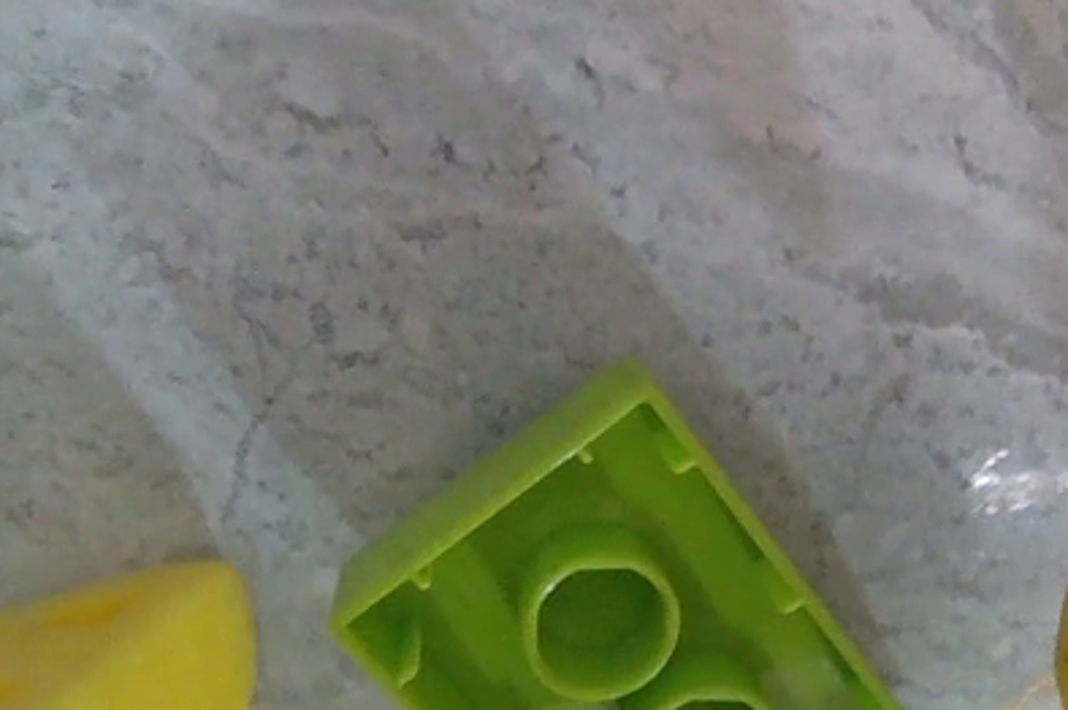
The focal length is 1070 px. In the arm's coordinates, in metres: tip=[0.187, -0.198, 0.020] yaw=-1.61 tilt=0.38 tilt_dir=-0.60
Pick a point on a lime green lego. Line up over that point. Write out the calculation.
Lime green lego: pixel (586, 616)
Spot straight below the gripper: (652, 619)
Error right in the picture: about -0.006 m
Error up in the picture: about -0.001 m
Picture right, in the arm's axes = (cos(yaw), sin(yaw)) = (cos(-1.61), sin(-1.61)) = (-0.039, -0.999)
Picture up, in the arm's axes = (-sin(yaw), cos(yaw)) = (0.999, -0.039)
Move = error right * picture right + error up * picture up = -0.006 * (-0.039, -0.999) + (-0.001) * (0.999, -0.039) = (-0.001, 0.006) m
New position = tip + move = (0.187, -0.198) + (-0.001, 0.006) = (0.186, -0.192) m
Distance to move = sqrt((-0.001)^2 + 0.006^2) = 0.006 m
Lined up already (within 0.02 m)? 0.006 < 0.02, so yes
